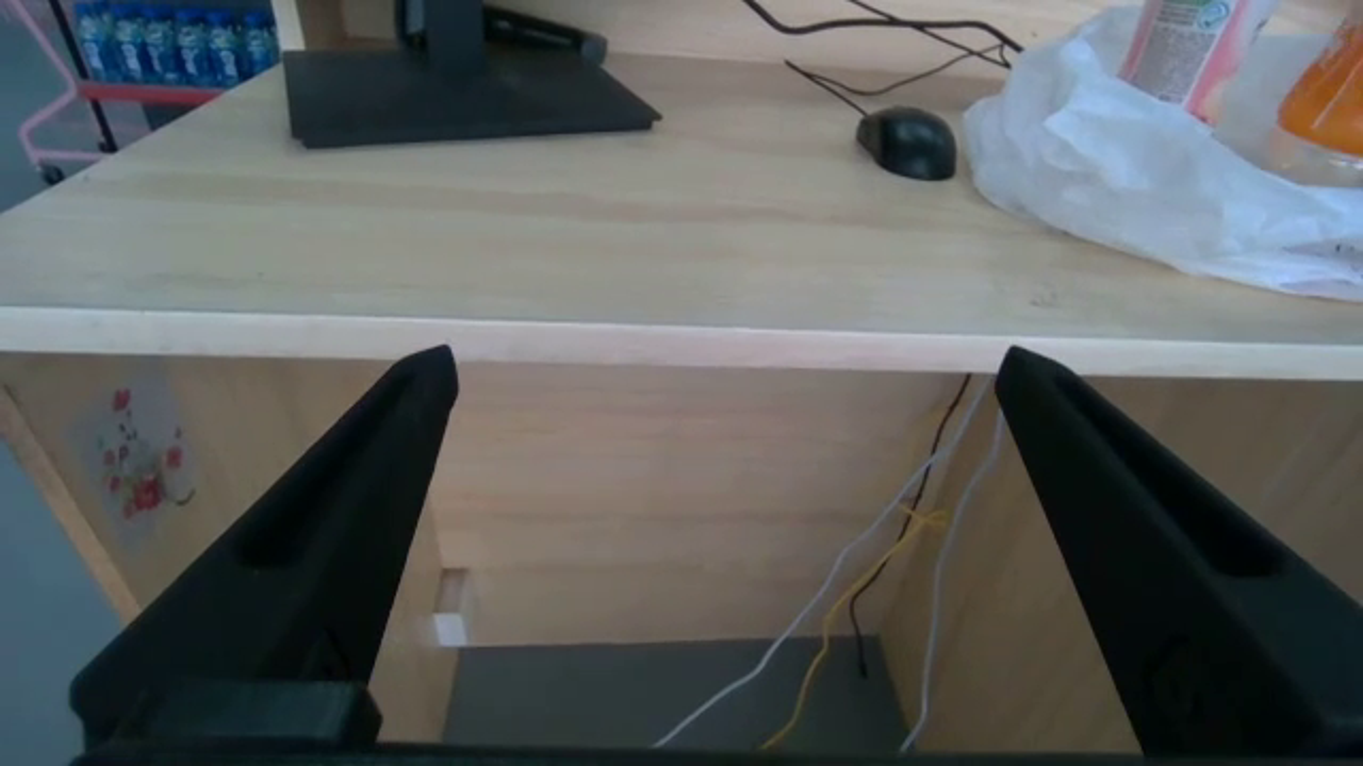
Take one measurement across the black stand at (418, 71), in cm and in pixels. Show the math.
Actual size ≈ 22.0 cm
Edge pixels: (287, 79), (595, 62)
Apparent size = √((595 - 287)² + (79 - 62)²) = 308 px
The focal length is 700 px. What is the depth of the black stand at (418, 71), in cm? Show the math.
Depth = focal length · actual size / apparent size = 700 · 22.0 / 308 = 50.0 cm
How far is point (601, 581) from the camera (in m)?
1.098
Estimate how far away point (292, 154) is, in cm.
38.2
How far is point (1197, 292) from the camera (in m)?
0.336
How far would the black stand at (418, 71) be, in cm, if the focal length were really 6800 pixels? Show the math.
Depth = focal length · actual size / apparent size = 6800 · 22.0 / 308 = 485.7 cm
